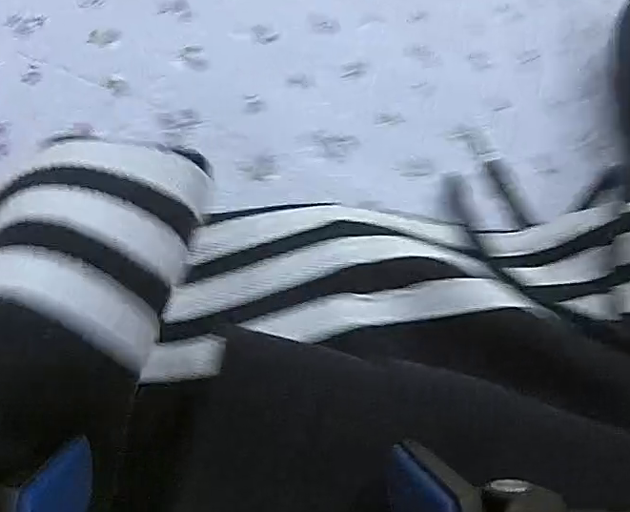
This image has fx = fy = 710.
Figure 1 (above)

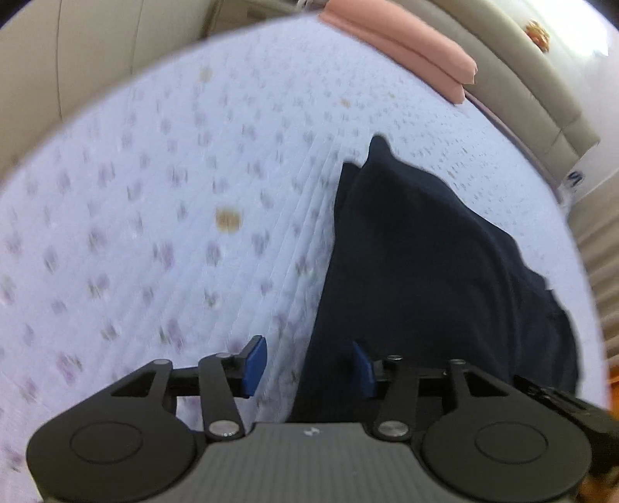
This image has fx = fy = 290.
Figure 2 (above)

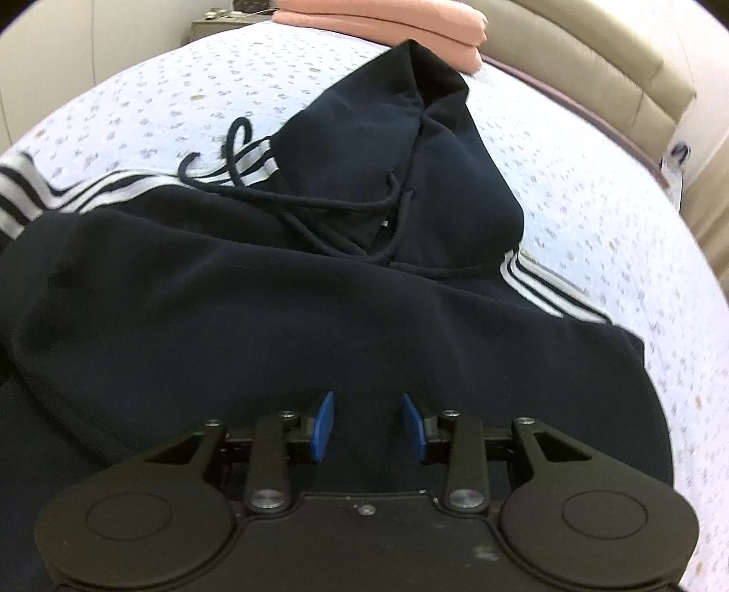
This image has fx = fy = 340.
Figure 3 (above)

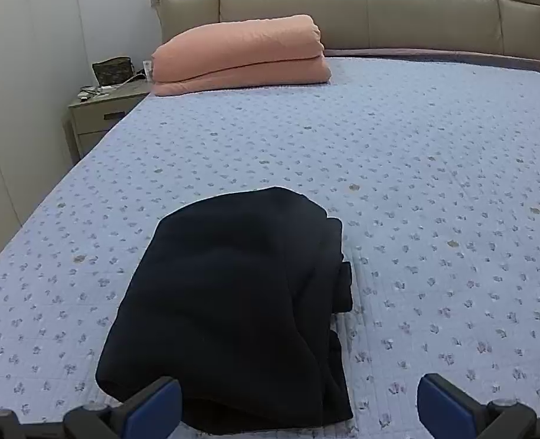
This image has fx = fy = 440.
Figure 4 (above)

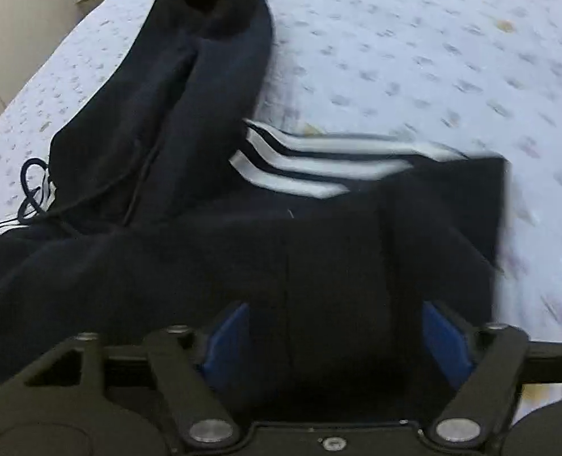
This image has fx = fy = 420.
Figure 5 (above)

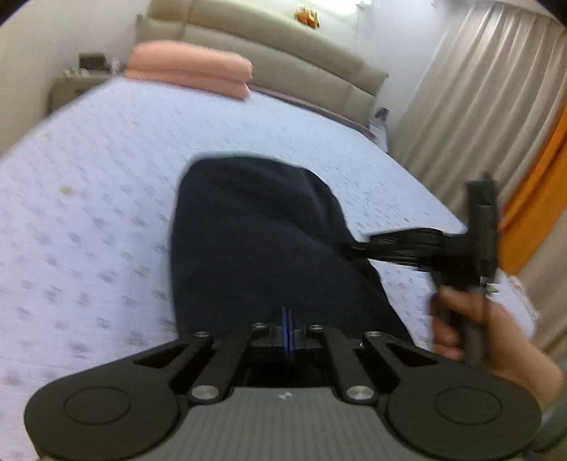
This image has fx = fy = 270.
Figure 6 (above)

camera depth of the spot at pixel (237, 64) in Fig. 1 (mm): 306
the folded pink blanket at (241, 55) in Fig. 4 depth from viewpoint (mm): 1432
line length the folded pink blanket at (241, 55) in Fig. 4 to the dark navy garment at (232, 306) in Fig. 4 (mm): 1202
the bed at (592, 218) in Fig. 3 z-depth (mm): 400
